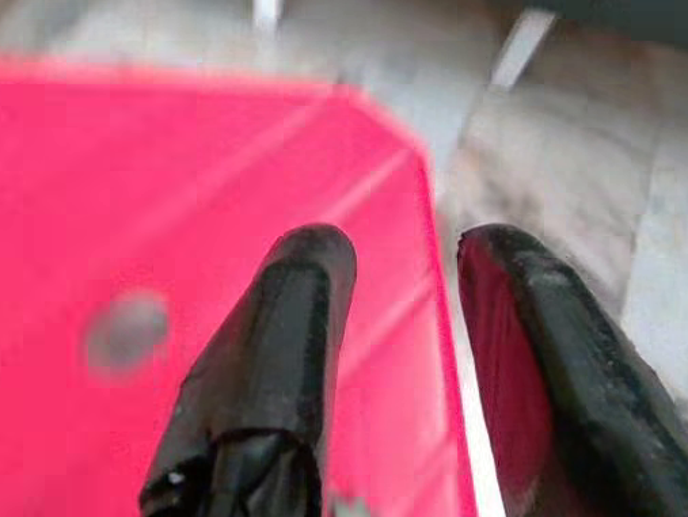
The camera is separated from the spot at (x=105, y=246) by 21.4 cm.
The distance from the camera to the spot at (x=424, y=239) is 24.2 cm.
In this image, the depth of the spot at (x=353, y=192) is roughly 24.6 cm.
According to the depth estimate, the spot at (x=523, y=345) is 6.5 cm from the camera.
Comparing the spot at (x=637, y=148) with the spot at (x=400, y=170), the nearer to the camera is the spot at (x=400, y=170).
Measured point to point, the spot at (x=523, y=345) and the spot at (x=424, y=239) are 17.9 cm apart.
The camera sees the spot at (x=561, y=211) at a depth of 81.4 cm.
